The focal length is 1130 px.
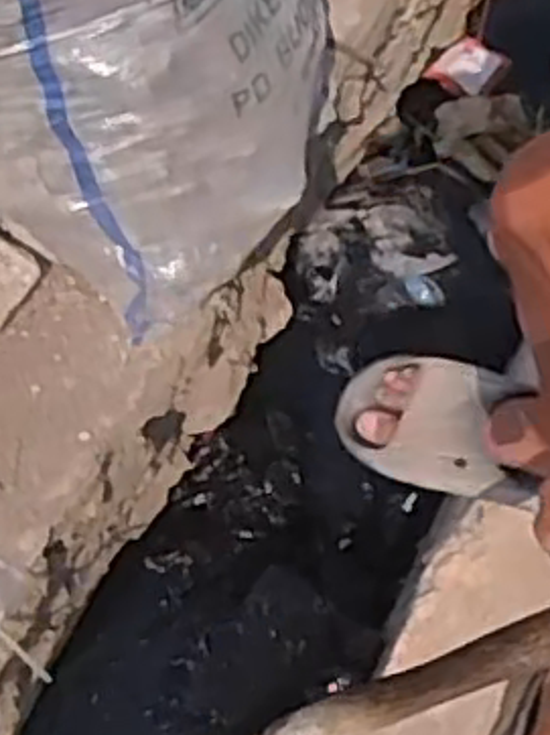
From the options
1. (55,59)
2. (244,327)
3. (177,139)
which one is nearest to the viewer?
(55,59)

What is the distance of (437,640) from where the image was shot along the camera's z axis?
3.816ft

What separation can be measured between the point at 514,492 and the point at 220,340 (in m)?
0.393

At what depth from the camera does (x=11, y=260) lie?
106.7 centimetres

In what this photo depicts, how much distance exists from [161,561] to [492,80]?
100.1 cm

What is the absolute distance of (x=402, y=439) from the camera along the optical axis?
1.106 metres

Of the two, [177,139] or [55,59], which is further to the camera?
[177,139]

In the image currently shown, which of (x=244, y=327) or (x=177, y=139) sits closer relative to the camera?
(x=177, y=139)

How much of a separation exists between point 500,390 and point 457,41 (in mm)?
1046

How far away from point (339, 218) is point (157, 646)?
0.697 meters

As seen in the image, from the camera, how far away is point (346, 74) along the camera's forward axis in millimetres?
1353

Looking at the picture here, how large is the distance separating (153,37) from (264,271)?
21.78 inches

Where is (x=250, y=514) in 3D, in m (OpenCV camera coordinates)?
(-0.033, 0.194, 1.502)

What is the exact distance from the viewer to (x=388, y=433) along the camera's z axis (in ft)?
3.658

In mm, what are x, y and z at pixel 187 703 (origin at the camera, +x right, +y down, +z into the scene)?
(-108, 412, 1396)

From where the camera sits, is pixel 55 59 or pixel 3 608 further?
pixel 3 608

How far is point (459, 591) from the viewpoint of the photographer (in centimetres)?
119.6

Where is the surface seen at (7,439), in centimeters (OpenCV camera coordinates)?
(-25.1, 6.8, 104.7)

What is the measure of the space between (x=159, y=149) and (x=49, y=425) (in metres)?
0.283

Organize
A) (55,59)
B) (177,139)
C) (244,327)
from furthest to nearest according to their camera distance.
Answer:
(244,327), (177,139), (55,59)

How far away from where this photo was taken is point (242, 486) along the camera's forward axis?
1.510 m

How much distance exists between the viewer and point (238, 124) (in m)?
1.003

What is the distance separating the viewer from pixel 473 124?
1.844 m
